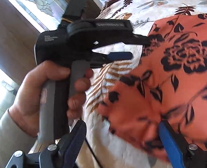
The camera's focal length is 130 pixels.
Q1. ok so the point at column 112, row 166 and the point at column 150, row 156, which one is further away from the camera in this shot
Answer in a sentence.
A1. Of the point at column 112, row 166 and the point at column 150, row 156, the one with the larger depth is the point at column 112, row 166.

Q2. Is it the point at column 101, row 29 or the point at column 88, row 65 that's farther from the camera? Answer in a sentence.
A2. When the point at column 101, row 29 and the point at column 88, row 65 are compared by camera distance, the farther is the point at column 88, row 65.

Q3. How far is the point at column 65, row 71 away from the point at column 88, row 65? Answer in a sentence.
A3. The point at column 65, row 71 and the point at column 88, row 65 are 3 cm apart.

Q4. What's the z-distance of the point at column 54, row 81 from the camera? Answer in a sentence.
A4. The estimated depth of the point at column 54, row 81 from the camera is 15 cm.

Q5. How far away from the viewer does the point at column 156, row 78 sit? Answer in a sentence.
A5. From the lens, the point at column 156, row 78 is about 15 cm away.

